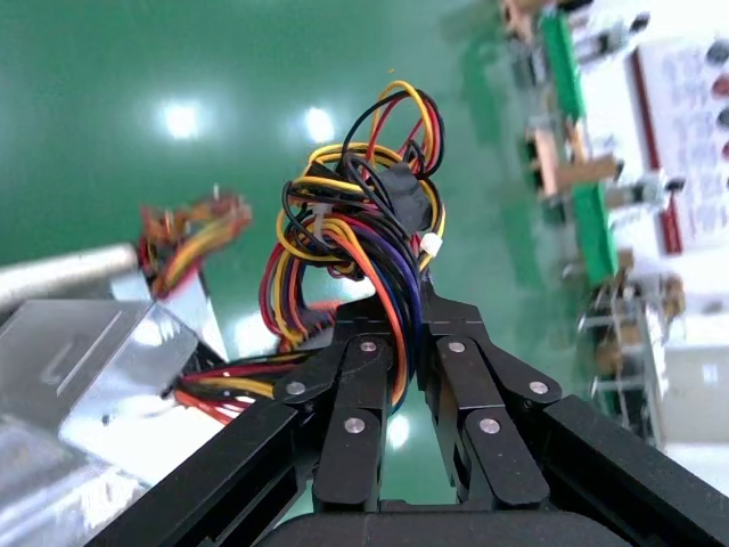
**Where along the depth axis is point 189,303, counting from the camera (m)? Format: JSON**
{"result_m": 0.44}

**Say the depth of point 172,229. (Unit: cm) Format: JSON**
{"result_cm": 49}

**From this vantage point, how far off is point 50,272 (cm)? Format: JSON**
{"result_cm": 43}

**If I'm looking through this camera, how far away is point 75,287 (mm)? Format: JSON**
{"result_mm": 435}

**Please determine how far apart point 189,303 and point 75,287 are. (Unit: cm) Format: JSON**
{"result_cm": 10}

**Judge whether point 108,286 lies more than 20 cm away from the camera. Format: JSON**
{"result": true}

